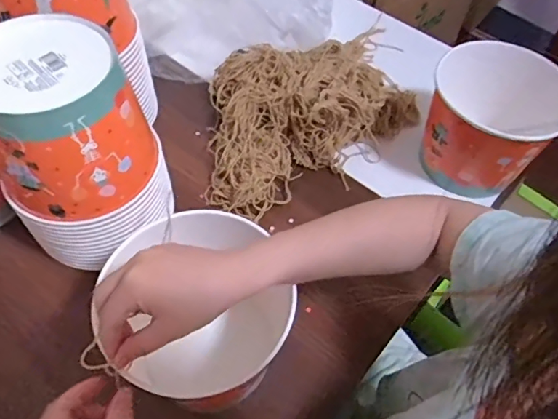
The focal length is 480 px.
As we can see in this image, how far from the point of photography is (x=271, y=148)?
0.633 m

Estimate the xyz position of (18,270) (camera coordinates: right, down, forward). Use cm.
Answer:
(-29.6, 7.0, 54.8)

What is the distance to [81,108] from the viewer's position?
1.302ft

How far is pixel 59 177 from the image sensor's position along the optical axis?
1.419 ft

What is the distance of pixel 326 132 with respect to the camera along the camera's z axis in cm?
63.6

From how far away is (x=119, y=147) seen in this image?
1.468ft

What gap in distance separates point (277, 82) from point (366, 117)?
13.5cm

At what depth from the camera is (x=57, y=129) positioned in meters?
0.394

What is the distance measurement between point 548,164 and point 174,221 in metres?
0.565

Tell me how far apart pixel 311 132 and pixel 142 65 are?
24.8cm

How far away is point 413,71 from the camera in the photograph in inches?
32.37

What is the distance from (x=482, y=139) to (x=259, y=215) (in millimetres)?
287

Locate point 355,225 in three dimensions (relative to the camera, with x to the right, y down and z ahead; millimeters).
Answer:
(63, 13, 392)

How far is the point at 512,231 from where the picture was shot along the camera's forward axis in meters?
0.363

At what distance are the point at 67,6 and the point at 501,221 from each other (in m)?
0.461

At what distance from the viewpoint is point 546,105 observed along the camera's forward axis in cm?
60.2

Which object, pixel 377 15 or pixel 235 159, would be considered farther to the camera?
pixel 377 15

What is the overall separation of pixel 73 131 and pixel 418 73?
615mm

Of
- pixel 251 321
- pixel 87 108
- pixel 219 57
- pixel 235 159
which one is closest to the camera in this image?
pixel 87 108

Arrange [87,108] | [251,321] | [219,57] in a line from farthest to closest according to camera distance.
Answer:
[219,57]
[251,321]
[87,108]

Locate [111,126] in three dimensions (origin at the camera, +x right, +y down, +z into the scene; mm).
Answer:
(-150, -74, 431)

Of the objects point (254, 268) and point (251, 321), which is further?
point (251, 321)

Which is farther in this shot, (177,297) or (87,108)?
(87,108)
